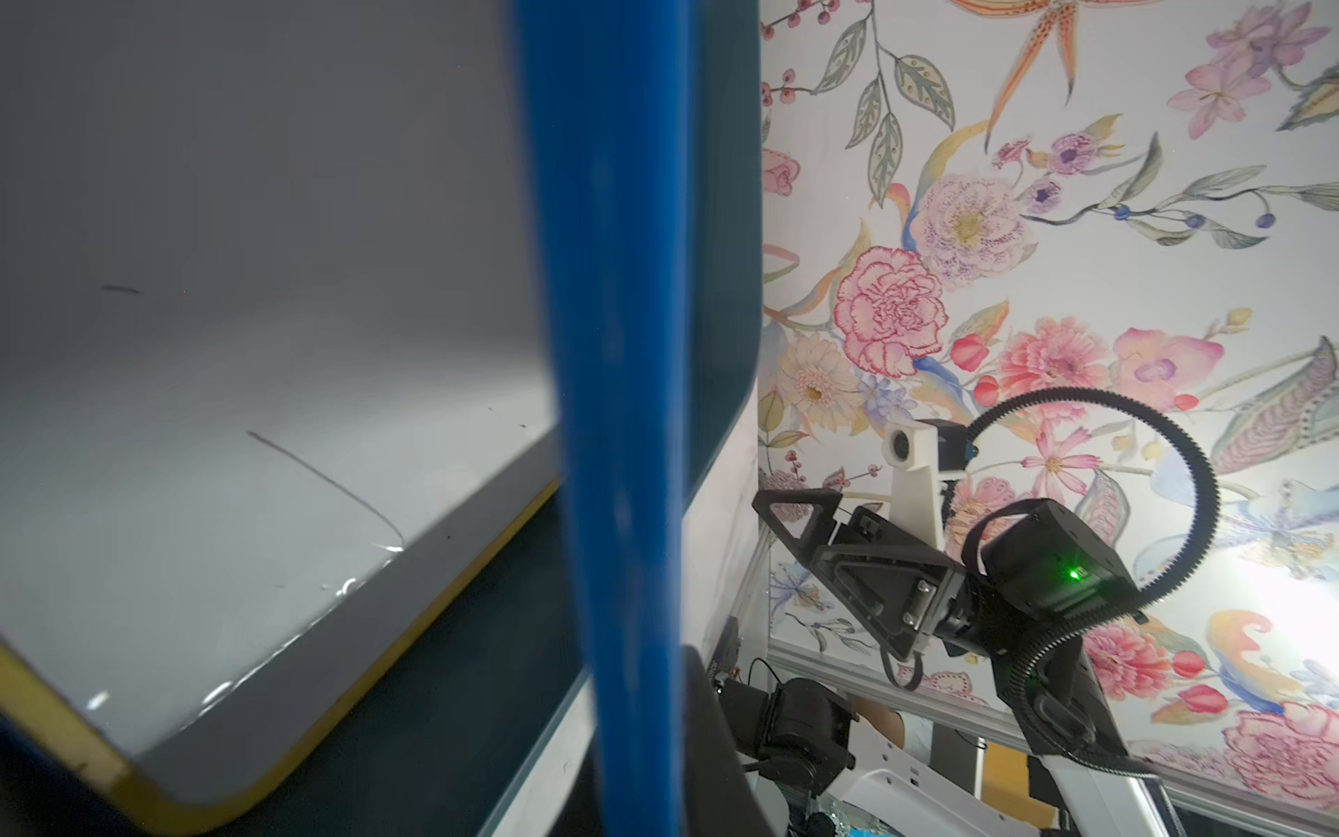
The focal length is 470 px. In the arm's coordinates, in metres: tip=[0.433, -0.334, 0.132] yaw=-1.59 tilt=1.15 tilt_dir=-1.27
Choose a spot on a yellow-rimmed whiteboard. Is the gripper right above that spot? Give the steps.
Yellow-rimmed whiteboard: pixel (252, 507)
Where the gripper would land: (346, 562)
Error right in the picture: about -0.021 m
Error up in the picture: about 0.024 m
Picture right, in the arm's axes = (cos(yaw), sin(yaw)) = (cos(-1.59), sin(-1.59)) = (-0.019, -1.000)
Picture up, in the arm's axes = (-sin(yaw), cos(yaw)) = (1.000, -0.019)
Move = error right * picture right + error up * picture up = -0.021 * (-0.019, -1.000) + 0.024 * (1.000, -0.019) = (0.024, 0.021) m
Target = tip + move = (0.433, -0.334) + (0.024, 0.021) = (0.457, -0.313) m
Distance to move = sqrt(0.024^2 + 0.021^2) = 0.032 m
Lined up (within 0.02 m)? 0.032 >= 0.02, so no
